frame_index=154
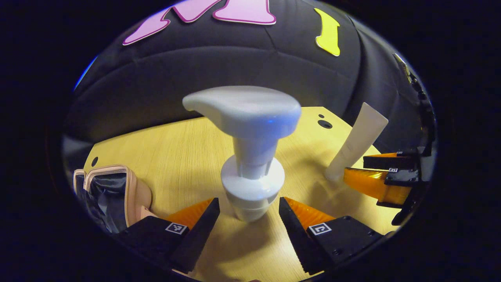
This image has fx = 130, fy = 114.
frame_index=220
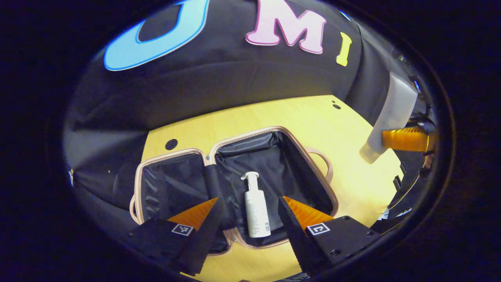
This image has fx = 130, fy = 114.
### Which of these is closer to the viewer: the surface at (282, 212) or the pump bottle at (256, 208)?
The surface at (282, 212)

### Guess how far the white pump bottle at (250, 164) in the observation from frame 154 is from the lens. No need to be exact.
0.07 m

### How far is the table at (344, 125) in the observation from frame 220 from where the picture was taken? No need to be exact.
0.49 m

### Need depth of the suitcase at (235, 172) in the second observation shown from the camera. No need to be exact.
0.32 m

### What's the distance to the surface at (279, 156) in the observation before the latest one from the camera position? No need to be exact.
0.26 m

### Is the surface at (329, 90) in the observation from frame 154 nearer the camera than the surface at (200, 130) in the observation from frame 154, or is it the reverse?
The surface at (200, 130) in the observation from frame 154

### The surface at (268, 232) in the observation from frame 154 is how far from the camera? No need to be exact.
0.14 m

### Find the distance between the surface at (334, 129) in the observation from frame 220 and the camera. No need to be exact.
0.47 m

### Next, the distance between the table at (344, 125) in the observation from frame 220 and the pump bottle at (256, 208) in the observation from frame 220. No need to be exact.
0.57 m

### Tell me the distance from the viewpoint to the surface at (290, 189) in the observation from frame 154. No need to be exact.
0.20 m

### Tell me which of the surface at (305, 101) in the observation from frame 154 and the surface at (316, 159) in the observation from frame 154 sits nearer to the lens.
The surface at (316, 159) in the observation from frame 154

